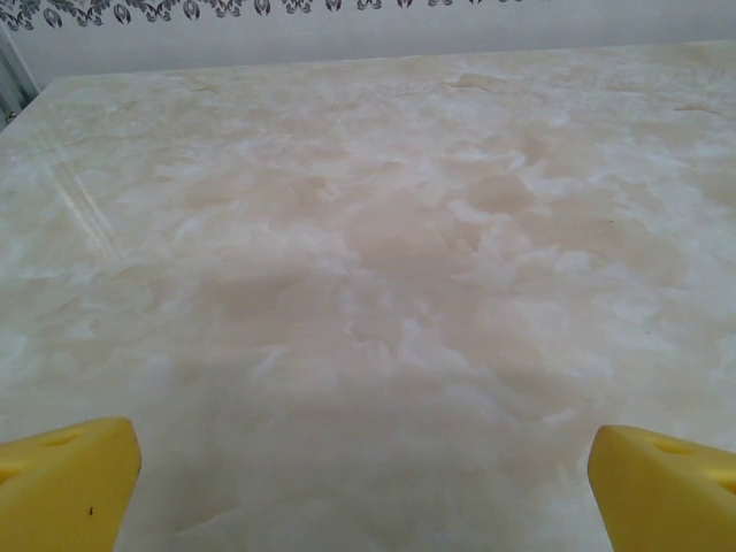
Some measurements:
Of point [488, 391] and point [630, 221], the one nearer the lens is point [488, 391].
Comparing how far point [660, 306] and point [269, 82] are from the camera, the nearer is point [660, 306].
Point [217, 215] sits 26.1 centimeters from the camera.
